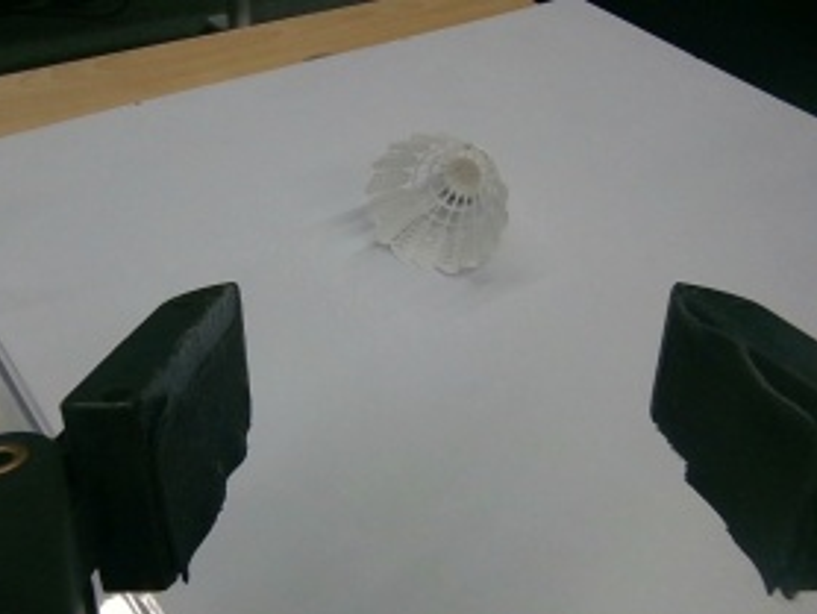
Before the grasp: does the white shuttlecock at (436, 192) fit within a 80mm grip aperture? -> yep
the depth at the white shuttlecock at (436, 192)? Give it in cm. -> Roughly 28.5cm.
